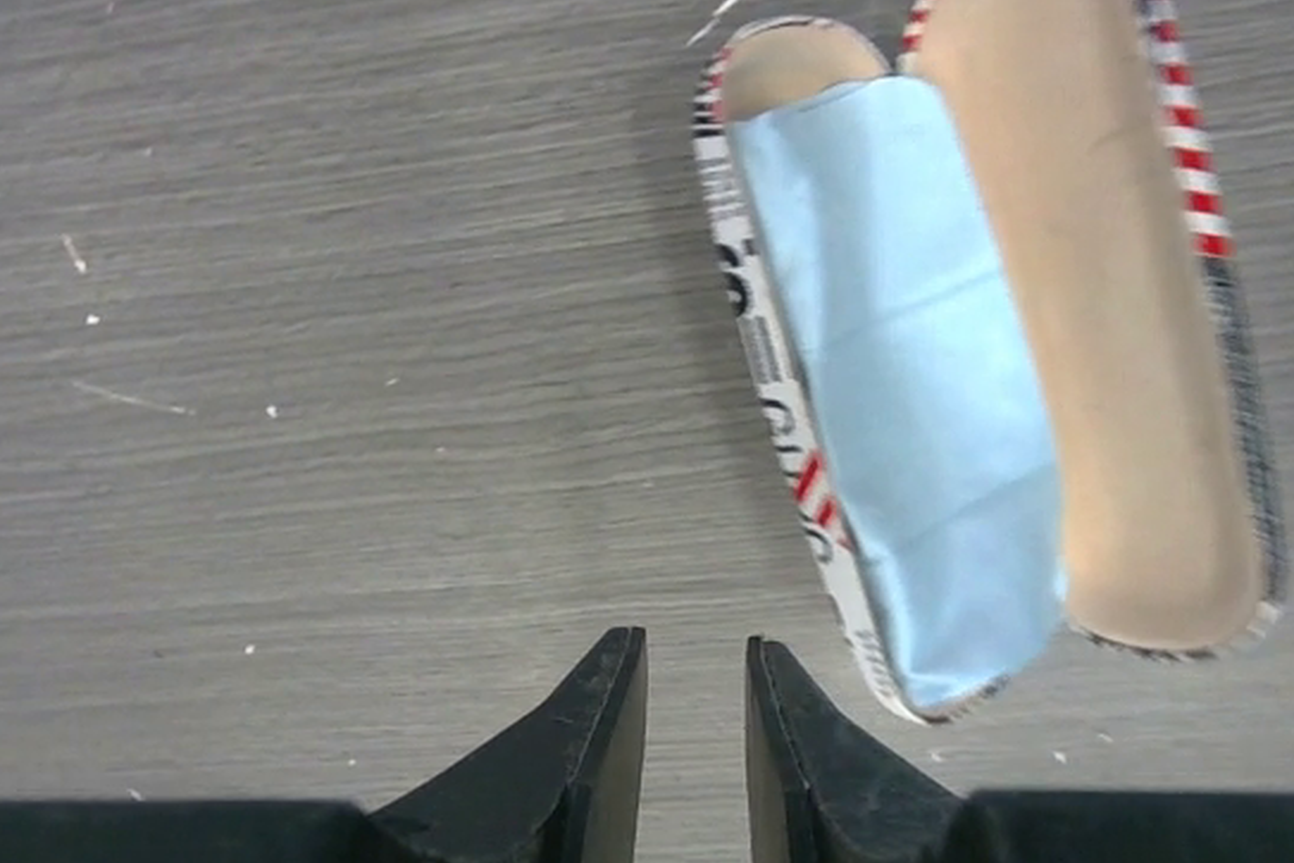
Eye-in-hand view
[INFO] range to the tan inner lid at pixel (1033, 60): 7.5in
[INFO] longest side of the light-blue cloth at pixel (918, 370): 5.4in
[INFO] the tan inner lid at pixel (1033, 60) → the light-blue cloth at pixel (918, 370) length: 2.7in
